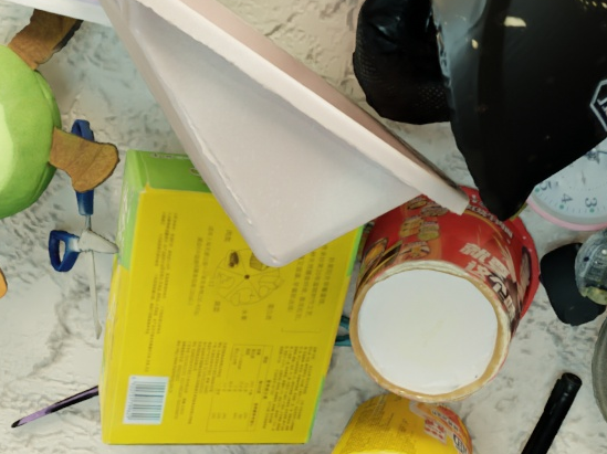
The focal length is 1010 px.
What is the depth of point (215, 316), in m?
0.695
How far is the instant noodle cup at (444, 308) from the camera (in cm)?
71.6
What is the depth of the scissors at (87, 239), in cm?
72.7
